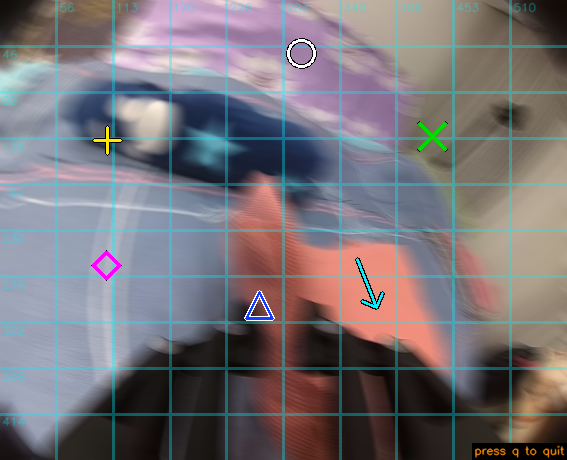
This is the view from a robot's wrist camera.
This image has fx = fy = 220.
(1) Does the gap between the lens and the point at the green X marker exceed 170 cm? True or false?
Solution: false
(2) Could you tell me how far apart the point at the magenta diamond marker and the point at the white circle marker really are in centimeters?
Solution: ~96.2 cm
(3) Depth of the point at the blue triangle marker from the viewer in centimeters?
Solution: ~8.8 cm
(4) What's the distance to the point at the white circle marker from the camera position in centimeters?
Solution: ~67.8 cm
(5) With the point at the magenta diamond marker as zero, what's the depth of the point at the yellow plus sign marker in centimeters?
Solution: ~5.5 cm
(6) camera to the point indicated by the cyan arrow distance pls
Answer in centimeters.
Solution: ~25.6 cm
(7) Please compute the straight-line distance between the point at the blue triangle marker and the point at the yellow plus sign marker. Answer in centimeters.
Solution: ~27.3 cm
